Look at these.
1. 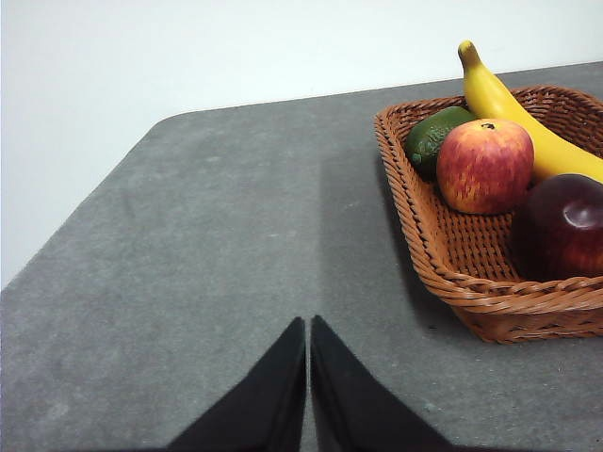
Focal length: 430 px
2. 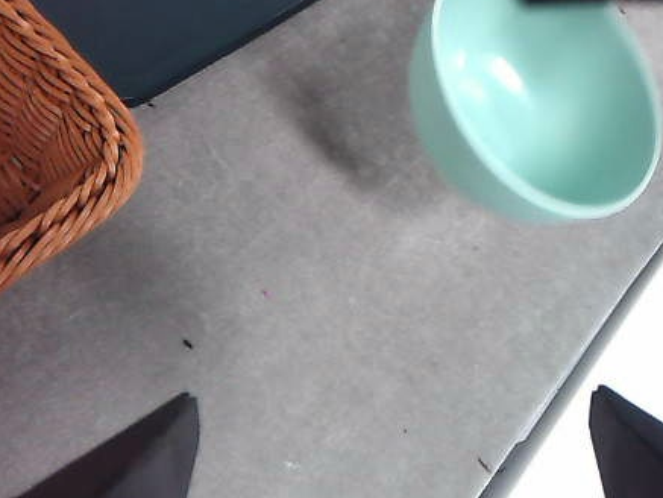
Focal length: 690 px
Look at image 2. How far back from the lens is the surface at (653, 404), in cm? About 38.4 centimeters.
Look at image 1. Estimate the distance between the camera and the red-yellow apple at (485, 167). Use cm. About 30.8 centimeters.
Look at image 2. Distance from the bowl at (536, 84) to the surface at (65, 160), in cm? About 22.9 centimeters.
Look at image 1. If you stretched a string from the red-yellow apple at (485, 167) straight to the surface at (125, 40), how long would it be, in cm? About 60.3 centimeters.
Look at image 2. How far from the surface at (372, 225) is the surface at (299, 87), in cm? About 8.7 centimeters.
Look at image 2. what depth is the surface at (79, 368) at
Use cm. About 30.6 centimeters.
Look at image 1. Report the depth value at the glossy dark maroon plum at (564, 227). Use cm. About 23.0 centimeters.
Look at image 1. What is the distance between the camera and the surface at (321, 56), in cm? About 67.6 centimeters.
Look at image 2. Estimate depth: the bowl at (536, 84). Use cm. About 35.4 centimeters.
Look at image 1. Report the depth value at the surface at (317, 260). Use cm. About 33.8 centimeters.
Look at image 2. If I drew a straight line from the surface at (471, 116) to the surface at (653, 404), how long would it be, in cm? About 19.7 centimeters.
